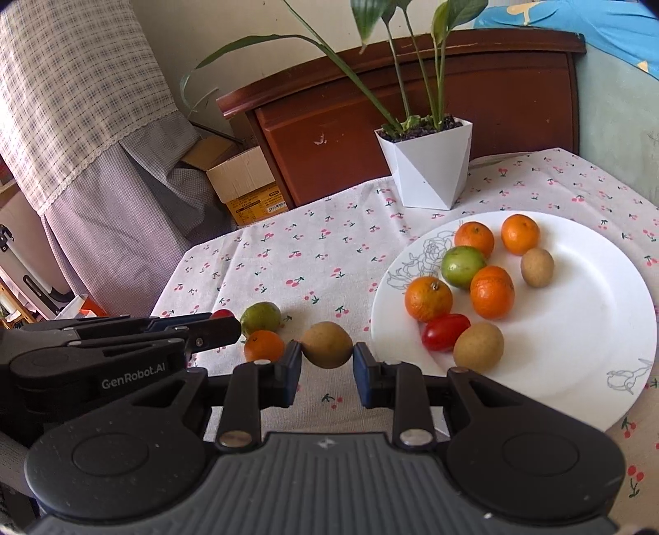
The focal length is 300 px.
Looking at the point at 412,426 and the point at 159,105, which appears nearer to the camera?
the point at 412,426

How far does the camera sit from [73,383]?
7.8 cm

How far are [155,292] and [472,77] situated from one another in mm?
610

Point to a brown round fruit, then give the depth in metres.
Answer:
(326, 345), 0.139 metres

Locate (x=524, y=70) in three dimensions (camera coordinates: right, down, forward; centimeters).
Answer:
(24.7, -25.7, 25.5)

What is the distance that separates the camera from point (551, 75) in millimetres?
251

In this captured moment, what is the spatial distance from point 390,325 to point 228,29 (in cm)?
76.3

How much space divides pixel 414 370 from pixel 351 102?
0.32 m

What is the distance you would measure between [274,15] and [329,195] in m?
0.53

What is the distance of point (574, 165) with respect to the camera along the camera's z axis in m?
0.27

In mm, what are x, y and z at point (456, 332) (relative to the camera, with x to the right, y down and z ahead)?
(74, 31, 161)

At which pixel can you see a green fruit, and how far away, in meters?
(260, 319), 0.222 meters

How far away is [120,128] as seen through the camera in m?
0.38

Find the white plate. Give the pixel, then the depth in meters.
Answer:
(577, 329), 0.140 meters

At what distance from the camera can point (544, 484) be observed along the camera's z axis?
0.04 m

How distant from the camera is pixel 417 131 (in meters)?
0.26

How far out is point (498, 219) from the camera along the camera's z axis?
0.23 m

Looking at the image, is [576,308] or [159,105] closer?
[576,308]

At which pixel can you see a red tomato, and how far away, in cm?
(446, 331), 16.4 cm

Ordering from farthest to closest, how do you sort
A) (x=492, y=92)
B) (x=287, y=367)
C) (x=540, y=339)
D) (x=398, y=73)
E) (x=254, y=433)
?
(x=492, y=92)
(x=398, y=73)
(x=540, y=339)
(x=287, y=367)
(x=254, y=433)

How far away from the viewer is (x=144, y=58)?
1.290 ft
